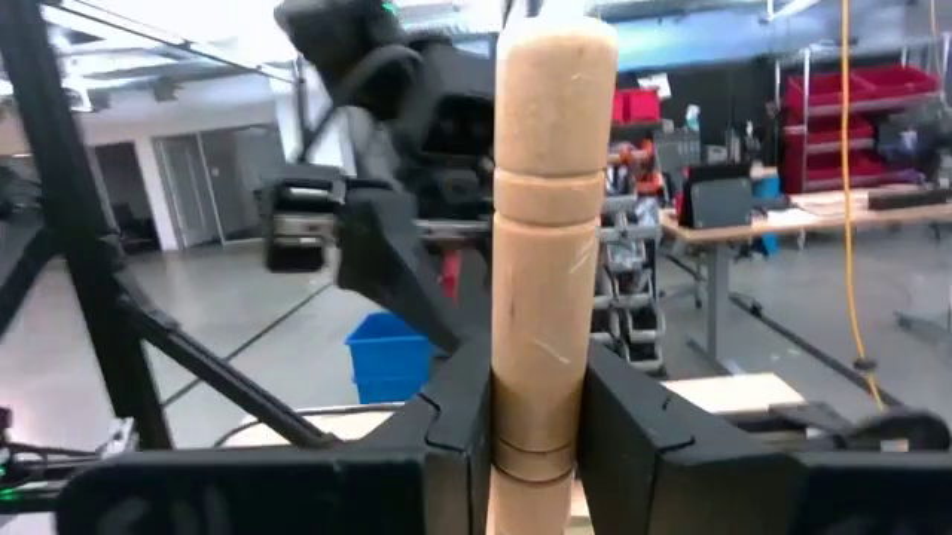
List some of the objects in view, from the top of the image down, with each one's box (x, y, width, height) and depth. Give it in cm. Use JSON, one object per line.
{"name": "red storage bin", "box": [852, 65, 88, 35], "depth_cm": 425.2}
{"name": "red storage bin", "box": [785, 73, 90, 43], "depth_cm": 429.0}
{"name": "red storage bin", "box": [616, 89, 44, 36], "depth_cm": 198.3}
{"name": "red storage bin", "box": [784, 116, 91, 34], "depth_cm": 429.4}
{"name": "red storage bin", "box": [782, 152, 110, 43], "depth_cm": 425.0}
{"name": "red box", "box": [806, 153, 79, 28], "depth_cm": 426.3}
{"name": "blue plastic bin", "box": [754, 175, 28, 81], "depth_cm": 410.9}
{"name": "wooden desk", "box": [660, 189, 292, 184], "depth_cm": 204.0}
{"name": "metal shelving rack", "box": [591, 193, 74, 181], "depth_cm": 210.1}
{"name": "wooden desk", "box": [225, 373, 580, 162], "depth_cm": 59.5}

